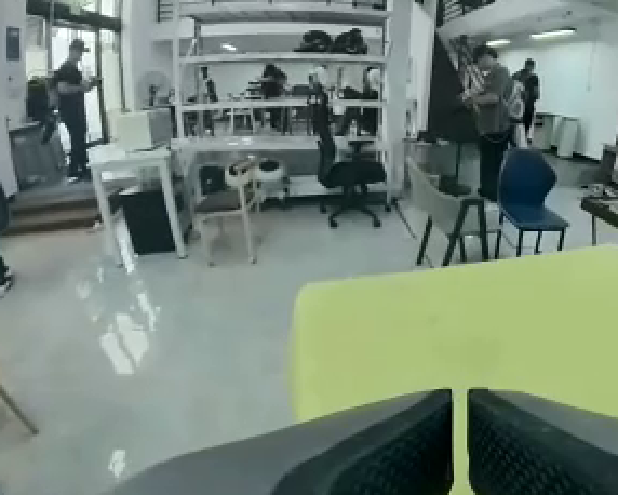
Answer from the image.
Looking at the cloth at <565, 331> and the spot at <199, 295>, what sits nearer the lens is the cloth at <565, 331>.
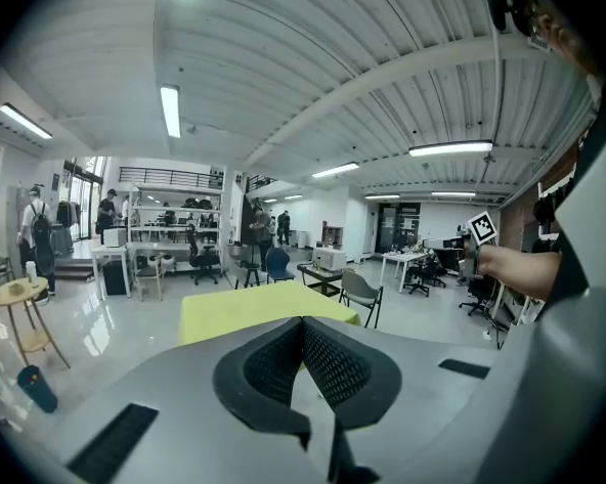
Looking at the tablecloth at <240, 308> and the spot at <423, 163>, what sits nearer the lens is the tablecloth at <240, 308>.
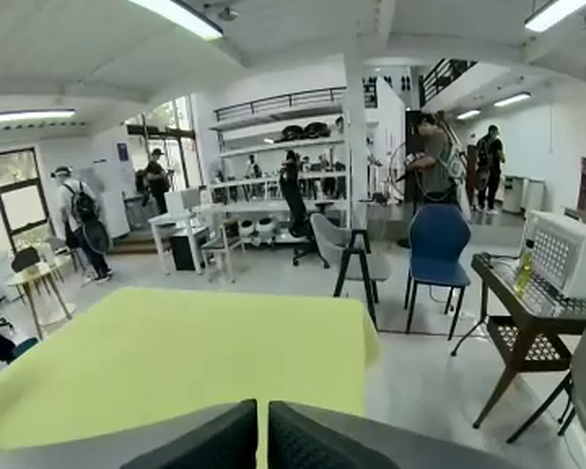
Looking at the spot at <329, 56> and the spot at <218, 337>, what sits nearer the lens is the spot at <218, 337>.
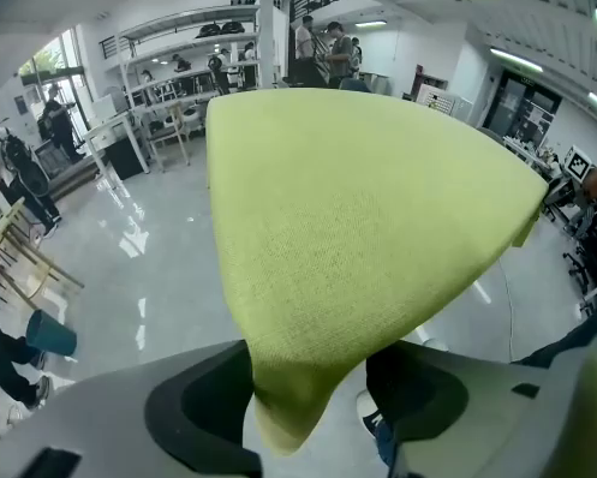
Looking at the spot at <348, 413> and the spot at <187, 294>, what sits nearer the lens is the spot at <348, 413>.
